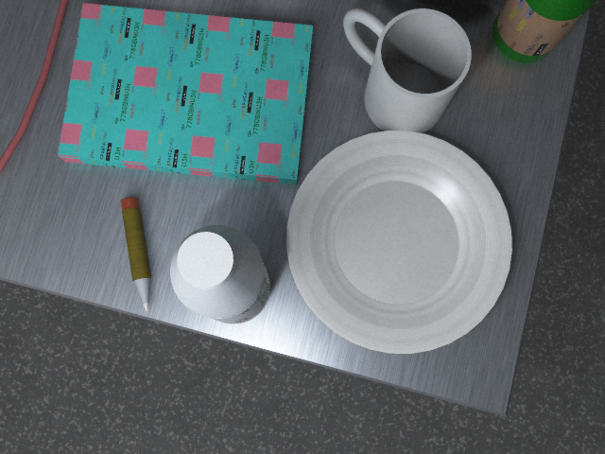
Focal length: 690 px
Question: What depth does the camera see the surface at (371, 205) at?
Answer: The surface at (371, 205) sits about 55.1 centimeters away.

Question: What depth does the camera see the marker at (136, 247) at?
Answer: The marker at (136, 247) sits about 53.4 centimeters away.

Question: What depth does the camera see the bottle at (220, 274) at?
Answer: The bottle at (220, 274) sits about 36.9 centimeters away.

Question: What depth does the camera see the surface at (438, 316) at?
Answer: The surface at (438, 316) sits about 52.9 centimeters away.

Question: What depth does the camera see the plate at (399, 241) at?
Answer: The plate at (399, 241) sits about 54.6 centimeters away.

